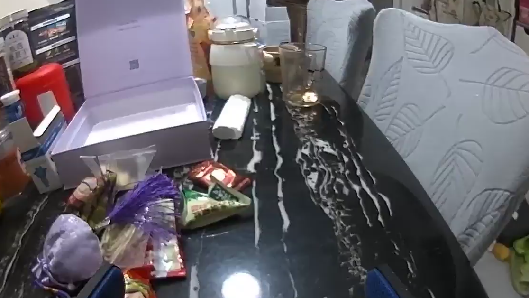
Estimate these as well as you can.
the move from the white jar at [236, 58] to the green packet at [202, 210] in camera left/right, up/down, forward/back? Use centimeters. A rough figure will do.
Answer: 3 cm left, then 25 cm down, then 21 cm back
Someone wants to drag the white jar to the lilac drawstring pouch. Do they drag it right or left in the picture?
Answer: Left
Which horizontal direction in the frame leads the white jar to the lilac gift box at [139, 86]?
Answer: Left
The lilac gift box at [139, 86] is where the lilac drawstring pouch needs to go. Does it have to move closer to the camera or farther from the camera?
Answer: Farther
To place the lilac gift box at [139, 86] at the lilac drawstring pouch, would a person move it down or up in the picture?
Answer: Down
